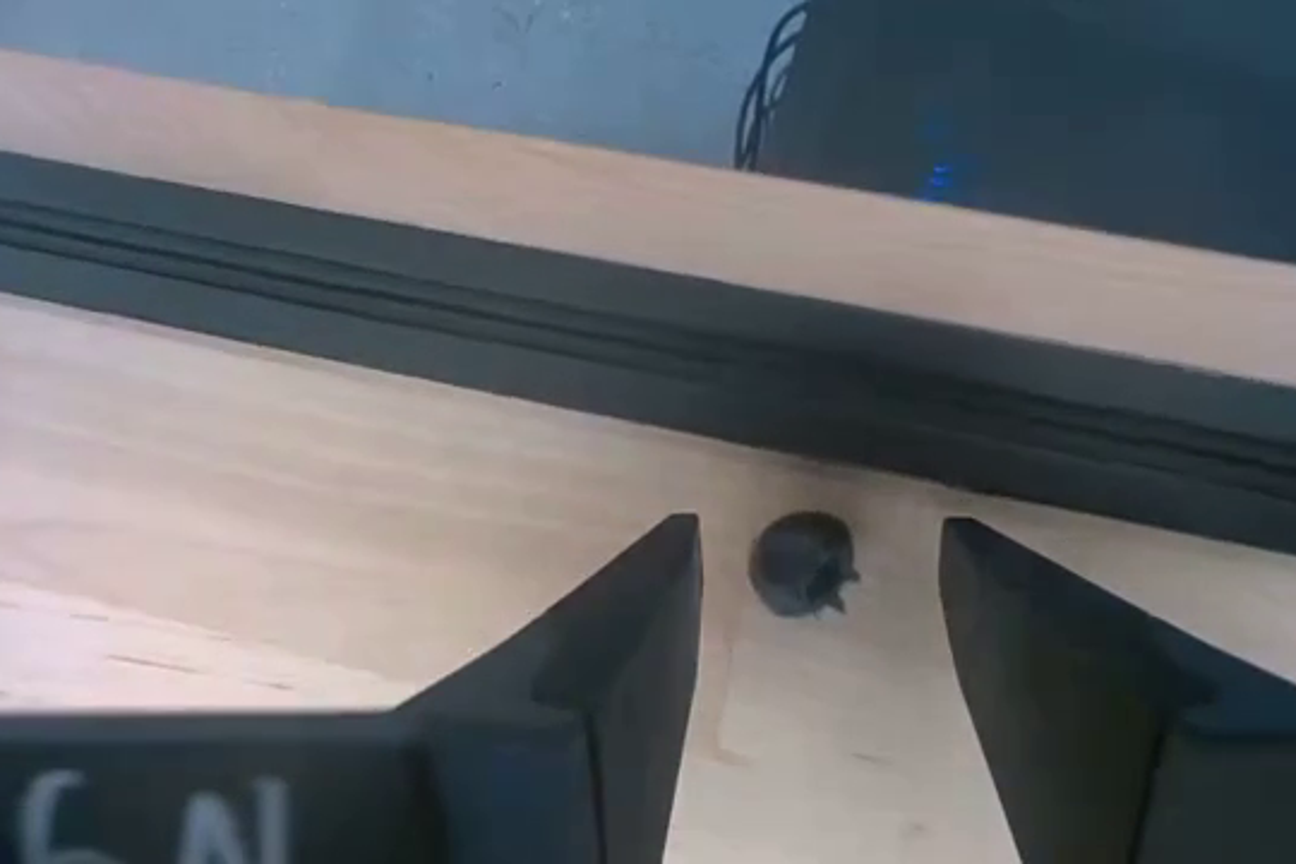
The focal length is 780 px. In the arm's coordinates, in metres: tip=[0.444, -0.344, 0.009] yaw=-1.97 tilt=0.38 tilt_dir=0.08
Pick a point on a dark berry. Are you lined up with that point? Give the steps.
Dark berry: pixel (805, 570)
Going straight down, the gripper lands at: (833, 558)
Offset right in the picture ≈ -0.004 m
Offset up in the picture ≈ -0.002 m
Picture right, in the arm's axes = (cos(yaw), sin(yaw)) = (cos(-1.97), sin(-1.97)) = (-0.389, -0.921)
Picture up, in the arm's axes = (-sin(yaw), cos(yaw)) = (0.921, -0.389)
Move = offset right × picture right + offset up × picture up = -0.004 × (-0.389, -0.921) + (-0.002) × (0.921, -0.389) = (0.000, 0.004) m
Target = tip + move = (0.444, -0.344) + (0.000, 0.004) = (0.444, -0.340) m
Length of the move = √(0.000² + 0.004²) = 0.004 m
Lined up (within 0.02 m)? 0.004 < 0.02, so yes
